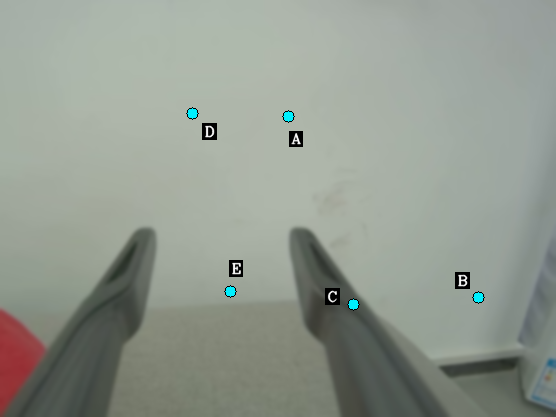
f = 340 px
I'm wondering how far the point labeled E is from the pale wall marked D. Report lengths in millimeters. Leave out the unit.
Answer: 344
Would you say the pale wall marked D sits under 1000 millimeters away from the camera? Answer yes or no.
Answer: Yes
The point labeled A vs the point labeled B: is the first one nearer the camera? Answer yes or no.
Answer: Yes
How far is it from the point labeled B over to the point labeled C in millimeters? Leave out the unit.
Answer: 888
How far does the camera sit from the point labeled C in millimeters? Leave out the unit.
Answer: 79
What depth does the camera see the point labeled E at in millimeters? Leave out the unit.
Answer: 652
